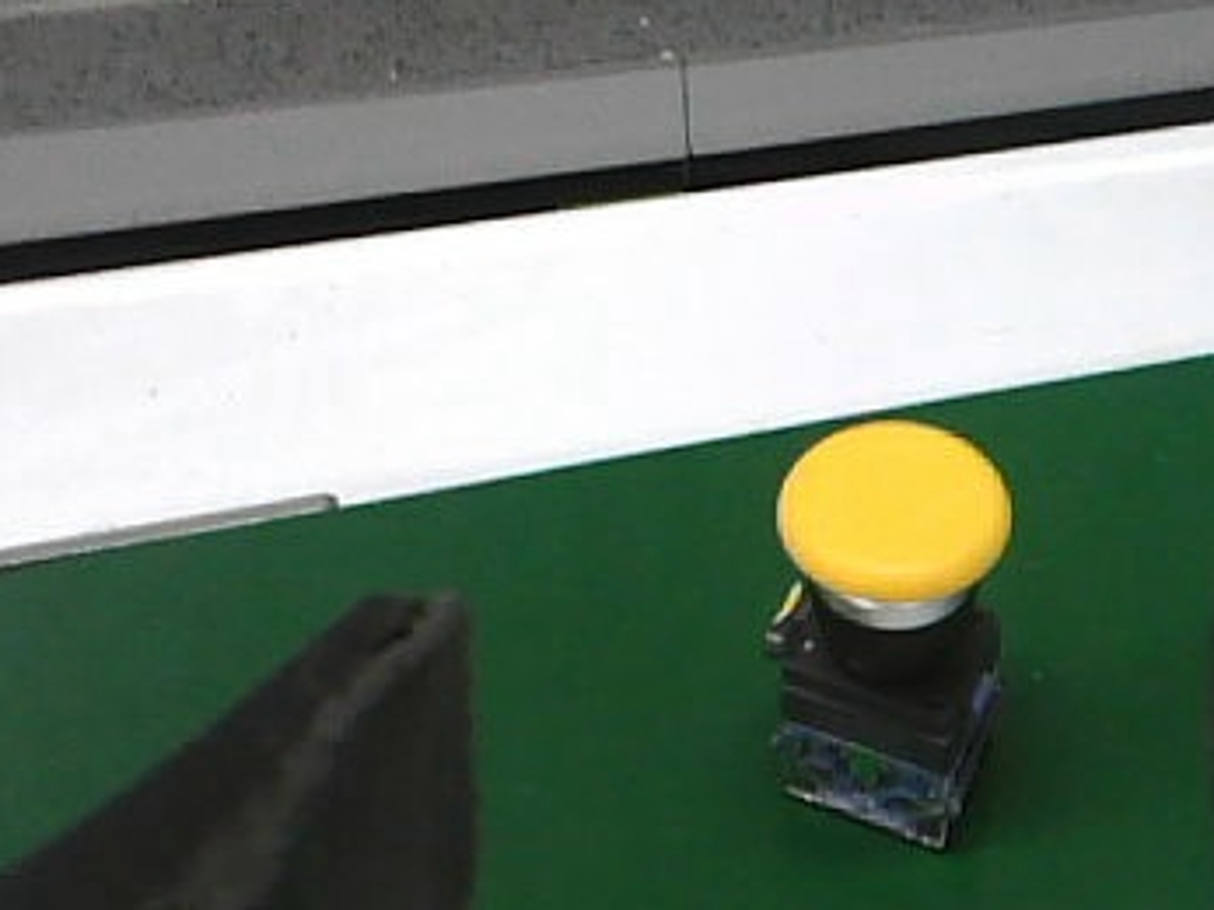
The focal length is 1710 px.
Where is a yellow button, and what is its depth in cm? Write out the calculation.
Pixel: (890, 509)
Edges: (778, 511), (1009, 511)
Size in pixels = 1009 − 778 = 231 px
Physical size ≈ 3.7 cm
Depth = focal length × physical size ÷ size in pixels = 1710 × 3.7 ÷ 231 = 27.4 cm
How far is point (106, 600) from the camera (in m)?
0.363
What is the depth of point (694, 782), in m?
0.327
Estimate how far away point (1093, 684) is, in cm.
34.3
